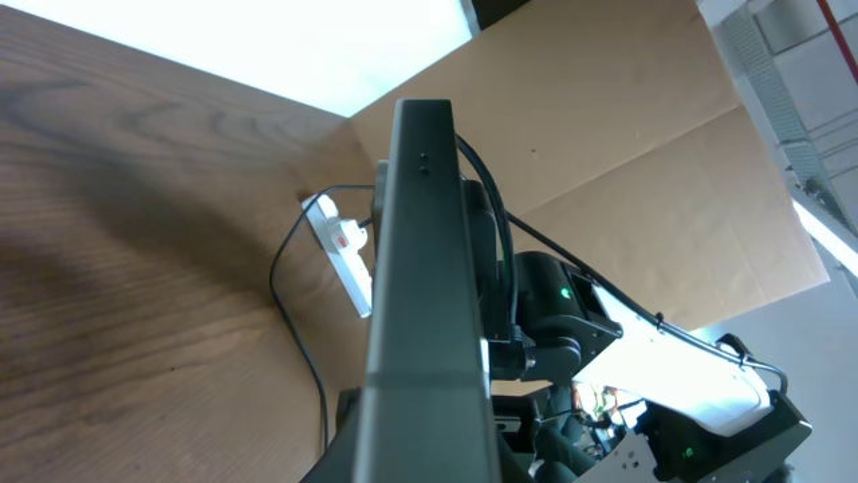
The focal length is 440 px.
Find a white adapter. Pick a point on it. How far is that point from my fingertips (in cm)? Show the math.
Where the fingertips would meet: at (428, 396), depth ≈ 9.5 cm
White adapter: at (341, 235), depth ≈ 66.1 cm
Forward = object depth − fingertip depth = 66.1 − 9.5 = 56.6 cm
Right of the fingertips ≈ -13.7 cm
Down from the fingertips ≈ -4.4 cm
Distance = √(forward² + right² + down²) = √(56.6² + (-13.7)² + (-4.4)²) = 58.4 cm
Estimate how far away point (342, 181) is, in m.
0.88
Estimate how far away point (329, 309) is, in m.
0.61
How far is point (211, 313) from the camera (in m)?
0.42
